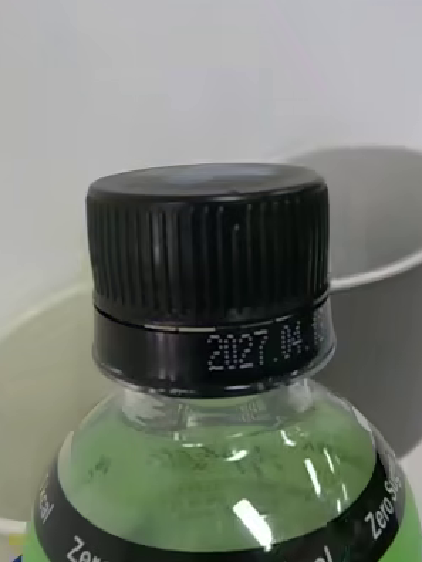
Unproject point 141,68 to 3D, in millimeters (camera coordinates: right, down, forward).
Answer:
(-49, -149, 414)

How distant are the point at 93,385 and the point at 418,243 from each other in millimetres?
285

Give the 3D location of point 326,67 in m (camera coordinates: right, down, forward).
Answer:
(0.104, -0.191, 0.520)

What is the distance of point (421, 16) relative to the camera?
57.7 cm

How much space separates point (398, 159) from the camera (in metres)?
0.469

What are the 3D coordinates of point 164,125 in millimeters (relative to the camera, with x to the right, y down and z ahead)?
(-35, -116, 437)

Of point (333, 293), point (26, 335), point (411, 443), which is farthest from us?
point (411, 443)

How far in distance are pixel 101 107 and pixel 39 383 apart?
0.656 feet

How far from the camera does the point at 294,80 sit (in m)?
0.503

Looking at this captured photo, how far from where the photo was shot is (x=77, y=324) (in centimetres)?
41.6

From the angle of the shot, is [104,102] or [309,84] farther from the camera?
[309,84]

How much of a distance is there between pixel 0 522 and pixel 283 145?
388mm

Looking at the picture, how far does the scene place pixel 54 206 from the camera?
1.311ft

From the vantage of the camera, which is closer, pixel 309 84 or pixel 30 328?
pixel 30 328

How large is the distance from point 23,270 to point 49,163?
0.075m

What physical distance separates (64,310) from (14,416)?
0.274ft

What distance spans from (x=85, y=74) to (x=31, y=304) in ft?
0.530

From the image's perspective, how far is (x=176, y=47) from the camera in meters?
0.427

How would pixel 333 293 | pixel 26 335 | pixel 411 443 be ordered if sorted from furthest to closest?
pixel 411 443, pixel 26 335, pixel 333 293

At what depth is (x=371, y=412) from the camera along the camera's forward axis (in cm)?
42.9

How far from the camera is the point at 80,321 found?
417 mm

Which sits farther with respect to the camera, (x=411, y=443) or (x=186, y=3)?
(x=411, y=443)

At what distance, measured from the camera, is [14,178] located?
378 mm
